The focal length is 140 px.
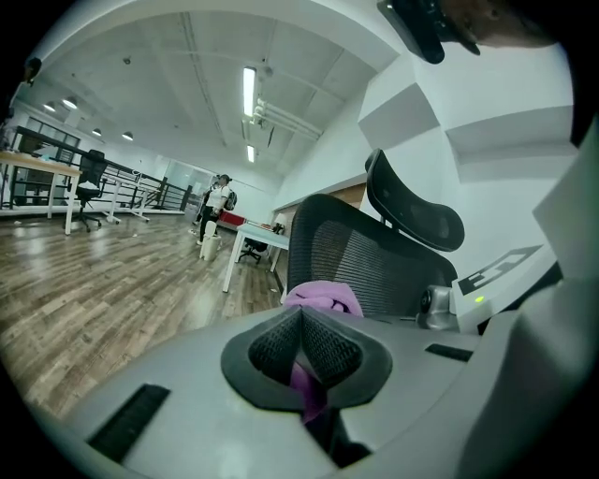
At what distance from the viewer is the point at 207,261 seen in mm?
2034

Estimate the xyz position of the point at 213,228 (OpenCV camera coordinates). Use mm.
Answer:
(-1371, -143, 2093)

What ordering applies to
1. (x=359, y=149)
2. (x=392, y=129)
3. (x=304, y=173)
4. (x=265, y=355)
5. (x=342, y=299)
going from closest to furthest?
1. (x=265, y=355)
2. (x=342, y=299)
3. (x=392, y=129)
4. (x=359, y=149)
5. (x=304, y=173)

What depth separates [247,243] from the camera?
2.959 meters

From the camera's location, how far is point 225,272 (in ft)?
6.336

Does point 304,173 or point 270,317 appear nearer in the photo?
point 270,317

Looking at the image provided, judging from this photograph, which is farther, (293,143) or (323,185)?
(293,143)

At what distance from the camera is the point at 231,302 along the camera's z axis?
1.326 metres

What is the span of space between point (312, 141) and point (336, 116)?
0.924 meters

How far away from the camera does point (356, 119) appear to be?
4.094ft

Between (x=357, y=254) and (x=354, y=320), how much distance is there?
17.7 centimetres

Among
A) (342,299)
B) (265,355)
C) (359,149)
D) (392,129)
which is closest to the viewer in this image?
(265,355)

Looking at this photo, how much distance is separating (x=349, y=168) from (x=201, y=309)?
1.775 meters

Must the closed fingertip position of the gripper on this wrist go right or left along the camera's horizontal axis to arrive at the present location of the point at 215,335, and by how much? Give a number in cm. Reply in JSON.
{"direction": "left", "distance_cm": 5.0}

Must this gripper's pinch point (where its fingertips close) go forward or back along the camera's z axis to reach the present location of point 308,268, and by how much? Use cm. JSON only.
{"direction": "forward", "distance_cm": 7.1}

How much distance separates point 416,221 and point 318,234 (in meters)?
0.249

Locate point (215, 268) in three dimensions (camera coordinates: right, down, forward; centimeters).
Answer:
(-126.1, 46.9, 195.3)

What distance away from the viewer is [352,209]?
24.5 centimetres

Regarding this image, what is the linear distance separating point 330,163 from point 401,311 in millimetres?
1628

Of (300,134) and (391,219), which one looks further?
(300,134)

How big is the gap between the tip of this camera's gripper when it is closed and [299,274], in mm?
60

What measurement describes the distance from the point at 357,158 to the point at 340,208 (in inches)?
42.04

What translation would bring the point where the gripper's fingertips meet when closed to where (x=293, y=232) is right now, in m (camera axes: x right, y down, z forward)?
(-0.014, -0.060, 0.072)

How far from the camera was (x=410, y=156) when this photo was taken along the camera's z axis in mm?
477

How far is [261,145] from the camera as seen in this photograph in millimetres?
3547

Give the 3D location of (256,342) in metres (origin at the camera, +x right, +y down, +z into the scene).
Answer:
(-0.021, 0.054, 0.061)

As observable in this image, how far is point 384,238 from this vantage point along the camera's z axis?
0.879 feet
